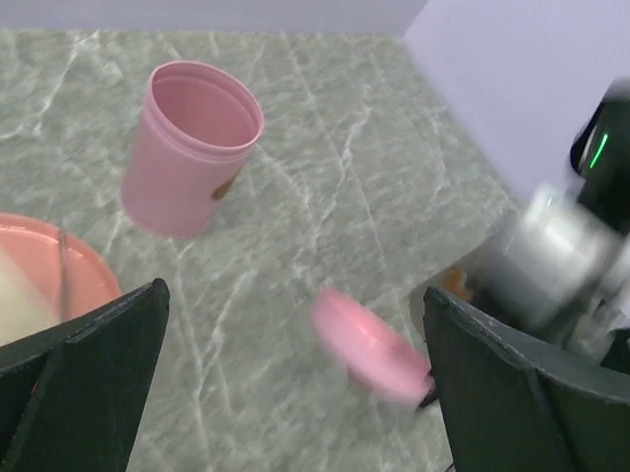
How far is the surface at (316, 357) located from the surface at (373, 62) in centimeters? Return JSON.
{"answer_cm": 65.1}
I'm trying to figure out if the surface at (373, 62) or the surface at (505, 470) is closer to the camera. Which? Return JSON.
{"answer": "surface at (505, 470)"}
Of the two, the surface at (316, 357) and the surface at (514, 132), which is closest to the camera? Return JSON.
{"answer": "surface at (316, 357)"}
Need the farther of the surface at (458, 113) and the surface at (166, 383) from the camera. Return JSON.
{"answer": "surface at (458, 113)"}
How far into the scene is the surface at (332, 51), counting from the camera in centimeters? Return JSON.
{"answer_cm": 85.7}
